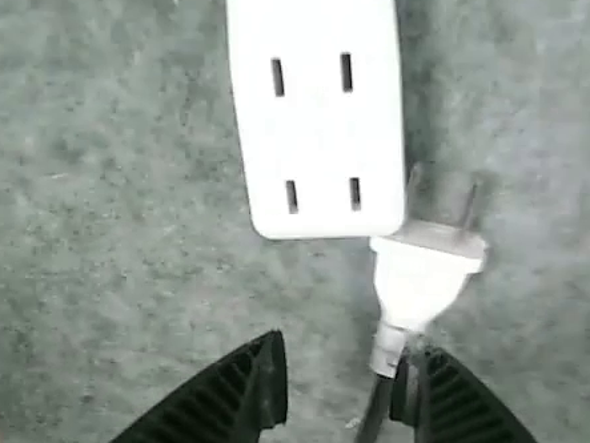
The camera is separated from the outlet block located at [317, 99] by 11 centimetres.
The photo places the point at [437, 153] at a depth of 13 centimetres.
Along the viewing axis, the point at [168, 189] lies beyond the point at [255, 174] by 3 centimetres.
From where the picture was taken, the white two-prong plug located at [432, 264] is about 12 centimetres away.
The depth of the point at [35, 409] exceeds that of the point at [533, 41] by 7 centimetres.
